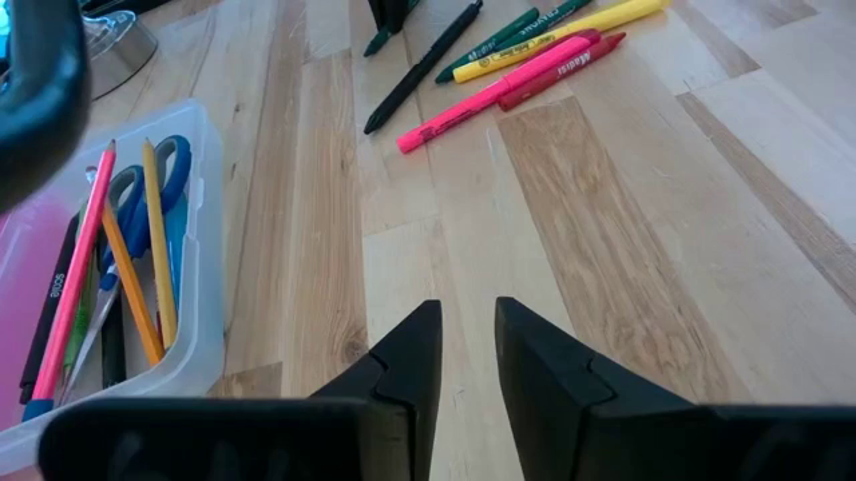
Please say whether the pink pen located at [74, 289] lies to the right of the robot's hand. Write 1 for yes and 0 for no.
0
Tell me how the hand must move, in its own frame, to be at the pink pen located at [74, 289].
left by 0.210 m, down by 0.050 m, forward by 0.119 m
